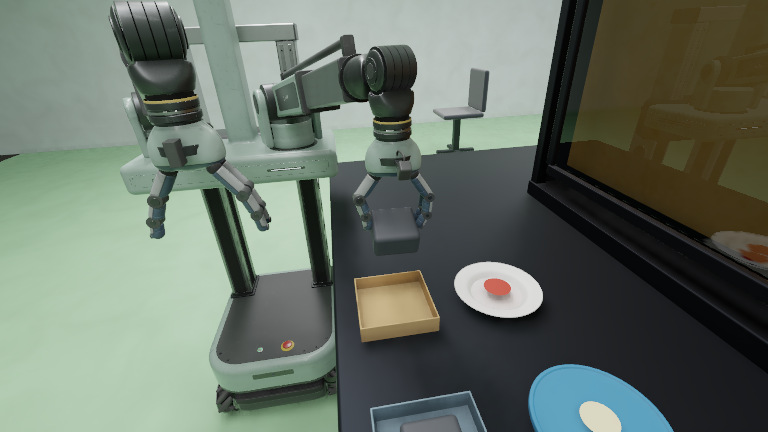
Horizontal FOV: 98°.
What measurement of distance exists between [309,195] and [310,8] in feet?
13.89

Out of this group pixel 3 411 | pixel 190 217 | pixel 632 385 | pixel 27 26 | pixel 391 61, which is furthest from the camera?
pixel 27 26

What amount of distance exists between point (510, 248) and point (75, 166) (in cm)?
529.3

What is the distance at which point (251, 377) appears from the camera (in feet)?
3.85

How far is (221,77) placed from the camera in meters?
0.99

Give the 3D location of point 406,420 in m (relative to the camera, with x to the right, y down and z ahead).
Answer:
(0.033, 0.300, 0.496)

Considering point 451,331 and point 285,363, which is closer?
point 451,331

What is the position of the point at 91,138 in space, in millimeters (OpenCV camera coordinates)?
(-4176, -1106, 4824)

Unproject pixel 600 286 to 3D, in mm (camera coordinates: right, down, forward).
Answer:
(476, 155, 743)

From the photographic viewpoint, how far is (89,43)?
4.32m

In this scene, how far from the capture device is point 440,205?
3.702 feet

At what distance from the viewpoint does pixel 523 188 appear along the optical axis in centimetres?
122.4

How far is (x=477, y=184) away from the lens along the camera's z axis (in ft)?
4.18

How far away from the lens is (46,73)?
14.427 feet

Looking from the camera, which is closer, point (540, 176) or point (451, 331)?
point (451, 331)

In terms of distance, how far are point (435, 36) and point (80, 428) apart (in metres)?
5.33

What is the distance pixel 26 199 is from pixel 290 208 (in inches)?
106.27

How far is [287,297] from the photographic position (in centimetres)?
147.1

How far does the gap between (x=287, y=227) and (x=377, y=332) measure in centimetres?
207.2

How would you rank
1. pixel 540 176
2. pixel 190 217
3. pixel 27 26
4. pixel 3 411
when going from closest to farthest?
pixel 540 176
pixel 3 411
pixel 190 217
pixel 27 26

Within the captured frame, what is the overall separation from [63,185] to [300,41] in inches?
128.03

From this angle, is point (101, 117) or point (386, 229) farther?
point (101, 117)

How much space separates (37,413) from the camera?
51.95 inches
